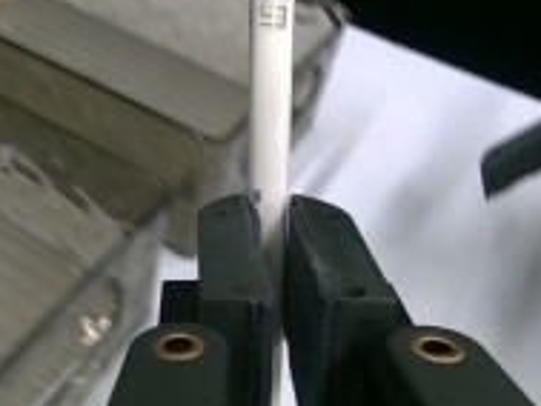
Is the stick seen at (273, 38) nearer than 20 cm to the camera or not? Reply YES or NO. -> YES
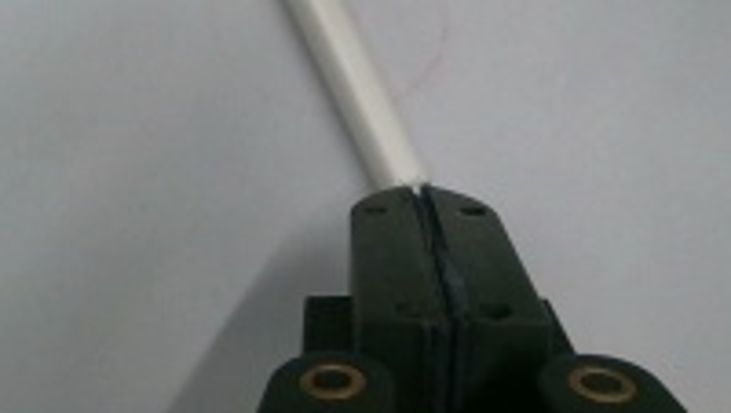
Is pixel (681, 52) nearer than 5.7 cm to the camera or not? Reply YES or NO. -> NO
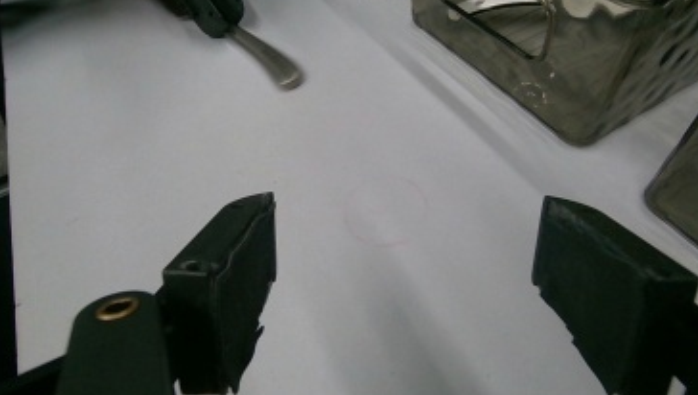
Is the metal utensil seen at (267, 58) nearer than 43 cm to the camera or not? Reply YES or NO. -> YES
